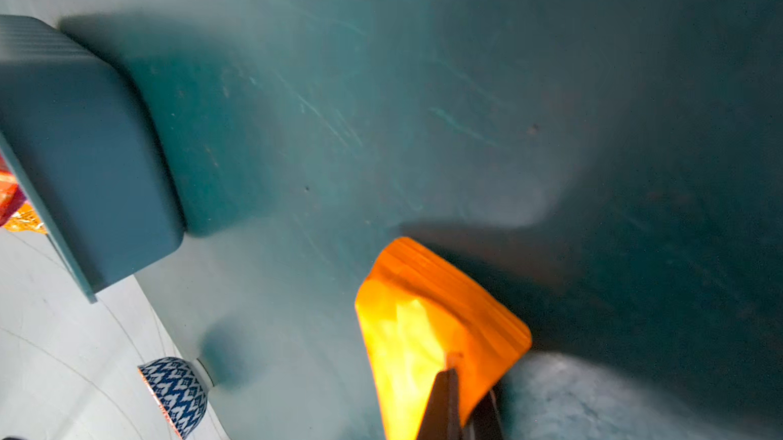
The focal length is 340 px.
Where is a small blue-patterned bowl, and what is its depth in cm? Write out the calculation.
Position in the image: (177, 388)
Edges: (163, 357), (200, 420)
Apparent size = √((200 − 163)² + (420 − 357)²) = 73 px
True size ≈ 9.8 cm
Depth = focal length × true size / apparent size = 340 × 9.8 / 73 = 45.6 cm
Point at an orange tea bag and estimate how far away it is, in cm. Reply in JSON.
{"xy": [433, 323], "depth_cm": 9.3}
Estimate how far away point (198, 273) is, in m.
0.299
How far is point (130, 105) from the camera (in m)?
0.222
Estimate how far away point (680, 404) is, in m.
0.080
